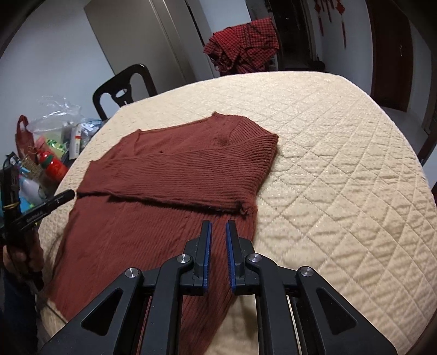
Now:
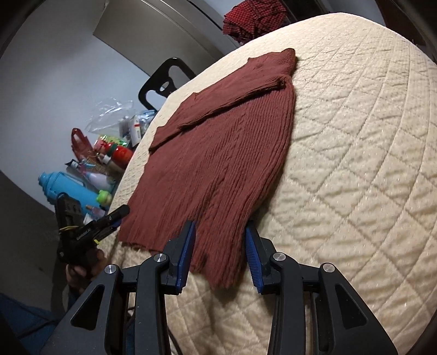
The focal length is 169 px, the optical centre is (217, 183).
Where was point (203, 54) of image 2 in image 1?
[173, 66]
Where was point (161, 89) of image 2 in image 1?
[117, 95]
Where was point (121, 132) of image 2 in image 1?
[62, 137]
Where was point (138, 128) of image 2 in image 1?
[78, 141]
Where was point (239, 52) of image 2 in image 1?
[208, 87]
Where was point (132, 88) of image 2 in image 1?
[92, 82]
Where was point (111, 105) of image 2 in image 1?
[60, 103]
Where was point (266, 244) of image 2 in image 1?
on the gripper
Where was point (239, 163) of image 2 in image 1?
hidden
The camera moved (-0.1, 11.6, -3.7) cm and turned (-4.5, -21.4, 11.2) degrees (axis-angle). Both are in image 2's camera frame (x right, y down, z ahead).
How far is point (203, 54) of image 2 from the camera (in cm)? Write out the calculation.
Match in image 1: (173, 66)
Lens distortion: too large to triangulate
Depth ≈ 88.2 cm
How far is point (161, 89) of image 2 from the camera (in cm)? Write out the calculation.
Match in image 1: (117, 95)
Lens distortion: too large to triangulate
Depth ≈ 84.6 cm
